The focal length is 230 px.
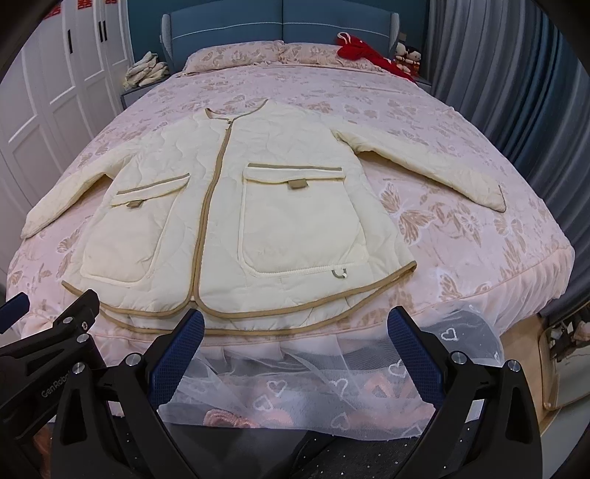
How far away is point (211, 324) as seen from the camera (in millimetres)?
230

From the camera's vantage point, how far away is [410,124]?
60.8 cm

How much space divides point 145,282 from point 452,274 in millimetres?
421

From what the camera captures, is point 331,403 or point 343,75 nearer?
point 331,403

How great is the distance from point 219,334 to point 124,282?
0.477 ft

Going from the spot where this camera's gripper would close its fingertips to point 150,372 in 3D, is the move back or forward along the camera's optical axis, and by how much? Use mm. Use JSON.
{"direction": "back", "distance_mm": 72}

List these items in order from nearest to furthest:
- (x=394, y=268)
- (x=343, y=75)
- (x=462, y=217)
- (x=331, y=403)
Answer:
(x=331, y=403), (x=394, y=268), (x=462, y=217), (x=343, y=75)

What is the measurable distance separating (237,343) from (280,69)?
1357 mm

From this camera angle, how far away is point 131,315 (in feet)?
0.717

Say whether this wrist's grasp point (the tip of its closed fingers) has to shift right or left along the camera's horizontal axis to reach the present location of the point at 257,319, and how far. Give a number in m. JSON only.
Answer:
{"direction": "left", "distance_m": 0.043}

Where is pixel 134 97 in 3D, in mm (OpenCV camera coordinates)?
(-1380, -1279, 1247)

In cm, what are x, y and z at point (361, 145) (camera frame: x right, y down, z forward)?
(12.8, -19.9, 40.3)

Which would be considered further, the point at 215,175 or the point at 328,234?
the point at 215,175

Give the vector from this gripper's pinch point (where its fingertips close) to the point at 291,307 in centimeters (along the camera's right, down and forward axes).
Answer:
(-0.6, 2.7, 10.9)

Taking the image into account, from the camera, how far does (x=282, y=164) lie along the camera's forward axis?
37.4 centimetres

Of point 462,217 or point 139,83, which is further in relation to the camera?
point 139,83

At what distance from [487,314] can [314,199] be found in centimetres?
33.0

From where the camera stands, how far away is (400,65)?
140.7 cm

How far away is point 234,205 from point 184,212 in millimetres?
76

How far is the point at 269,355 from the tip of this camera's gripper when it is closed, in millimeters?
134

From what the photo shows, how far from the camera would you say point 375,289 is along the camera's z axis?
258 mm

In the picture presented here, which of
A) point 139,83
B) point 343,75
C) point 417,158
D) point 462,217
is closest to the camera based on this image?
point 462,217

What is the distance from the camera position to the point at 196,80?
36.75 inches

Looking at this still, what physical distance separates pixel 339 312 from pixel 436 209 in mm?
273

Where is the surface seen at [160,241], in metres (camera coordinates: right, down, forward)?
(-0.183, -0.009, 0.269)

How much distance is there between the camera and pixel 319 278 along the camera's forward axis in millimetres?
254

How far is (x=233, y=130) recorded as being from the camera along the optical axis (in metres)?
0.471
